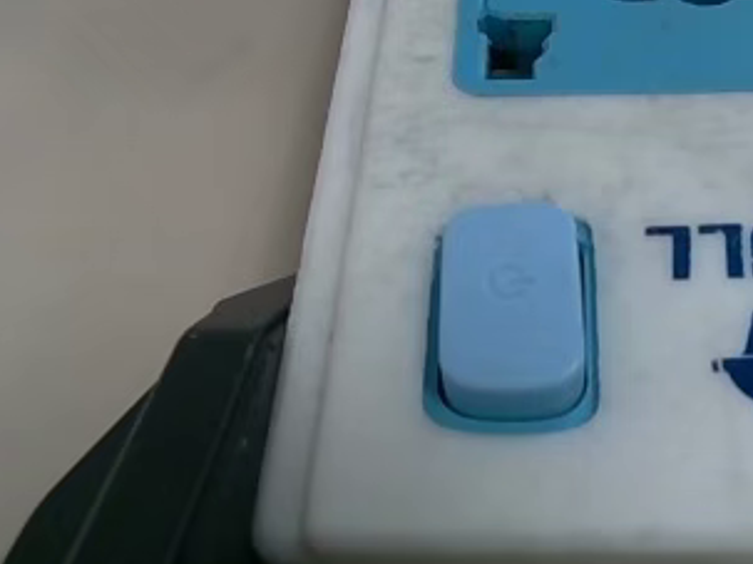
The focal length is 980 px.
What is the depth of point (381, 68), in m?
0.09
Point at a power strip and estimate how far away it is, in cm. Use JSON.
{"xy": [652, 396], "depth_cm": 6.9}
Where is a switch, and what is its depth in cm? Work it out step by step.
Pixel: (513, 329)
Edge pixels: (438, 310), (582, 310)
Apparent size = 582 - 438 = 144 px
Real size ~ 1.0 cm
Distance = focal length * real size / apparent size = 980 * 1.0 / 144 = 6.8 cm
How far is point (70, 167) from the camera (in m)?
0.14
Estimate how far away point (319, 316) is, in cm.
7.5
